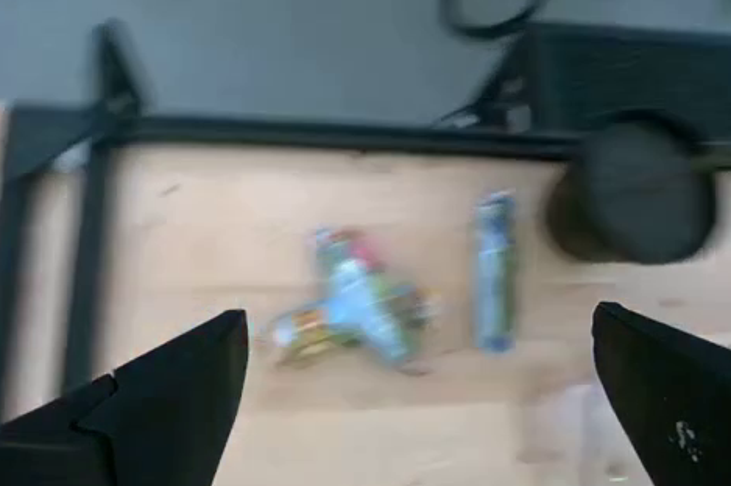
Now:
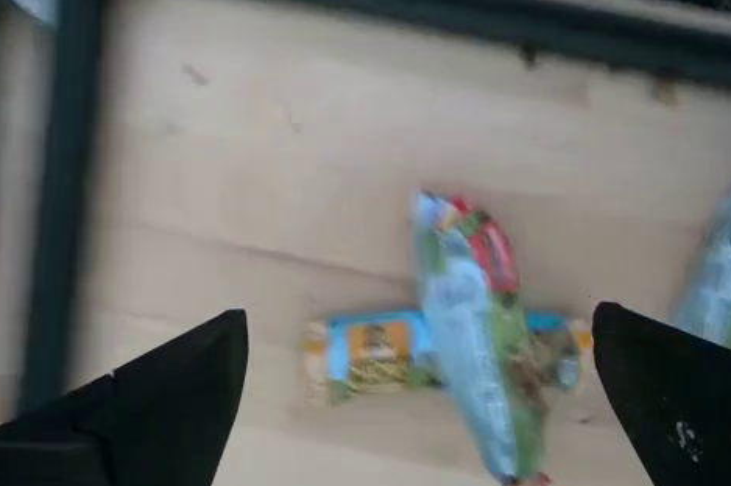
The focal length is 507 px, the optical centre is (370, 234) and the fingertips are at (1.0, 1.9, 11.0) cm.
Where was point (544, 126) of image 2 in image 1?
[376, 187]
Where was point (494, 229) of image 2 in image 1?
[362, 237]
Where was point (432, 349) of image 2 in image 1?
[342, 319]
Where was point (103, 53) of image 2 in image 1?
[111, 187]
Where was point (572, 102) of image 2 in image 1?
[387, 174]
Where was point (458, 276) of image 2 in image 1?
[347, 269]
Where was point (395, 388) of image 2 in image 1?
[324, 346]
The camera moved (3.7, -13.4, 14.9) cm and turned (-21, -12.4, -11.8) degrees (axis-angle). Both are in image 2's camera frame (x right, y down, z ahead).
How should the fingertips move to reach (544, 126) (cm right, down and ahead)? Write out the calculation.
In image 1: (376, 187)
Lens distortion: small
Without the rotation = (376, 187) rotated by (21, 12.4, 11.8) degrees = (527, -5)
Disparity in y = -5 - 126 = -131 px
Pixels from centre = -5 - 234 = -239 px
Depth = (focal length * move down - pixels from centre * move ahead) / disparity = (507 * (-13.4) - (-239) * 14.9) / (-131) = (-6793.8 - (-3561.1)) / (-131) = -3232.7 / (-131) = 24.7 cm
Right of the camera = (x - centre x) * depth / focal length = (544 - 370) * 24.7 / 507 = 8.5 cm
Down from the camera = (y - centre y) * depth / focal length = (126 - 234) * 24.7 / 507 = -5.3 cm
Offset = (right, down, depth) - fingertips = (8.5, -5.3, 24.7) - (1.0, 1.9, 11.0) = (7.5, -7.2, 13.7) cm
If I closed now, would that point be between the fingertips? no
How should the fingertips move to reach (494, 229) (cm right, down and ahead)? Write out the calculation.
In image 1: (362, 237)
Lens distortion: small
Without the rotation = (362, 237) rotated by (21, 12.4, 11.8) degrees = (497, 52)
Disparity in y = 52 - 229 = -177 px
Pixels from centre = 52 - 234 = -182 px
Depth = (focal length * move down - pixels from centre * move ahead) / disparity = (507 * (-13.4) - (-182) * 14.9) / (-177) = (-6793.8 - (-2711.8)) / (-177) = -4082 / (-177) = 23.1 cm
Right of the camera = (x - centre x) * depth / focal length = (494 - 370) * 23.1 / 507 = 5.6 cm
Down from the camera = (y - centre y) * depth / focal length = (229 - 234) * 23.1 / 507 = -0.2 cm
Offset = (right, down, depth) - fingertips = (5.6, -0.2, 23.1) - (1.0, 1.9, 11.0) = (4.6, -2.1, 12.1) cm
If I closed now, would that point be between the fingertips? no
